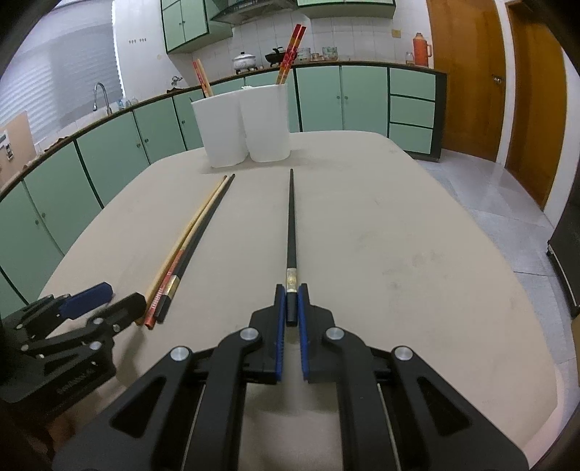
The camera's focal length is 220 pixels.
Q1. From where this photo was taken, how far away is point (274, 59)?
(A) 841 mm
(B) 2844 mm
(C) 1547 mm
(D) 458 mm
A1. C

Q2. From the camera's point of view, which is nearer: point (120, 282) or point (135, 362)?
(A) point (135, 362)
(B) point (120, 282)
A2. A

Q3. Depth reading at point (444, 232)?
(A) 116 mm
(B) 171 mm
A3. B

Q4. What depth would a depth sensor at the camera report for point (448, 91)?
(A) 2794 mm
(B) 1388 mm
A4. B

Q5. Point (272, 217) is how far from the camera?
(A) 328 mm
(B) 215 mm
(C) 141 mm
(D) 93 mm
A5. B

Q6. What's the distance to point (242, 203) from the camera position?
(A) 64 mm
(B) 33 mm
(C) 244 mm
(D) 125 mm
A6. C

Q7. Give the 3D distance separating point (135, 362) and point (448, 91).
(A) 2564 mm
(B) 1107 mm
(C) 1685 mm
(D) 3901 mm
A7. A

